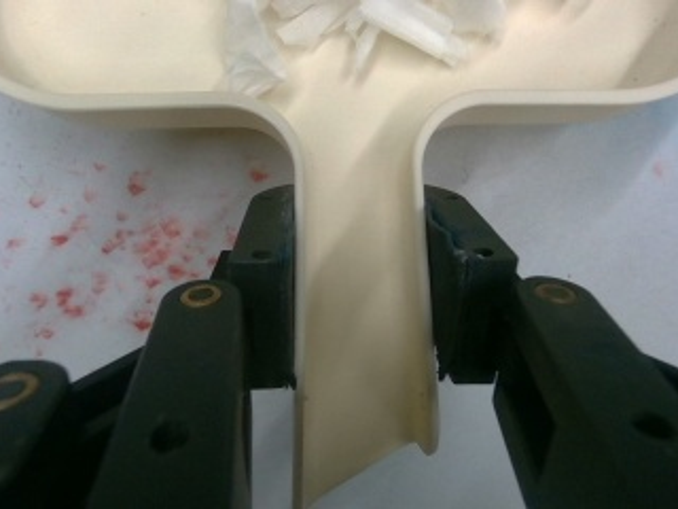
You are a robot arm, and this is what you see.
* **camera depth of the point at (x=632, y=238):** 13.2 cm
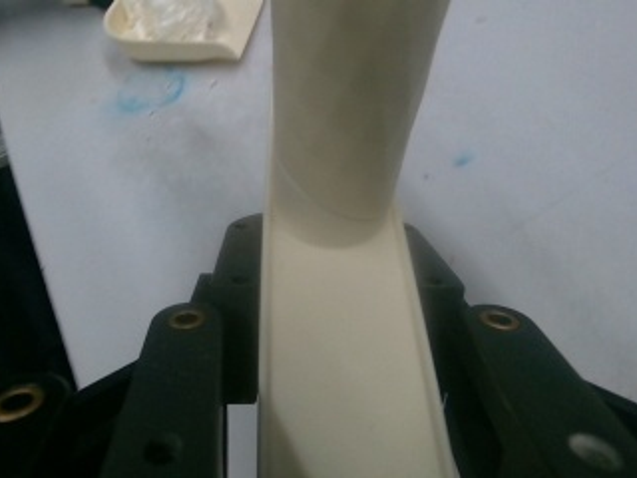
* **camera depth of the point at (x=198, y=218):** 23.5 cm
